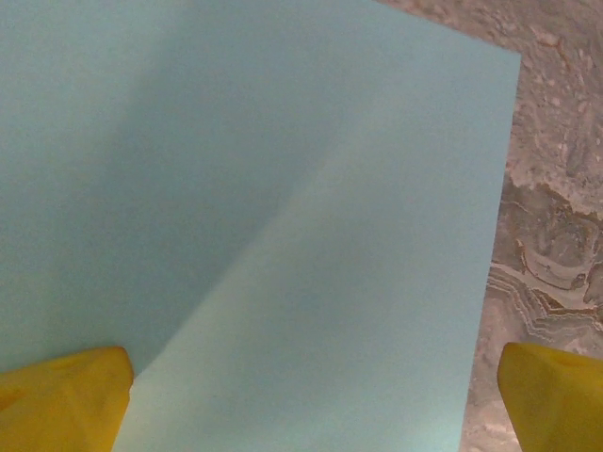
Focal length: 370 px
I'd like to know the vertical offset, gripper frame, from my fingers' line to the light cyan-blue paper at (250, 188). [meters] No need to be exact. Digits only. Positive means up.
+0.04
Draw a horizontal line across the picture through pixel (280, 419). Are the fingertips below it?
no
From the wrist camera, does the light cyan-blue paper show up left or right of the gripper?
left
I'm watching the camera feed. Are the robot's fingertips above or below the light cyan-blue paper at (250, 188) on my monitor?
below
